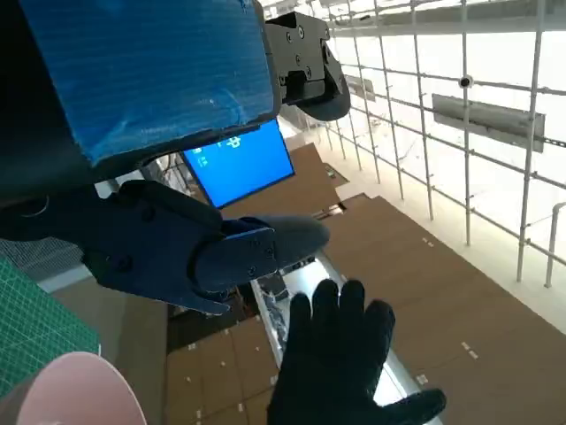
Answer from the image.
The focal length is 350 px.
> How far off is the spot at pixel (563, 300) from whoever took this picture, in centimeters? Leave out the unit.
269.4
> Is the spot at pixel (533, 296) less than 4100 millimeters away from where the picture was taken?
Yes
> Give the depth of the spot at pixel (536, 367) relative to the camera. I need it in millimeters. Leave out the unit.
2102
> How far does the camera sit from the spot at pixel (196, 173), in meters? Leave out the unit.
1.339
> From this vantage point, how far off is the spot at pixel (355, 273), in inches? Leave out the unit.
125.4
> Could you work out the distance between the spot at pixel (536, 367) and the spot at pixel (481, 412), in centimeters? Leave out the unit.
47.7
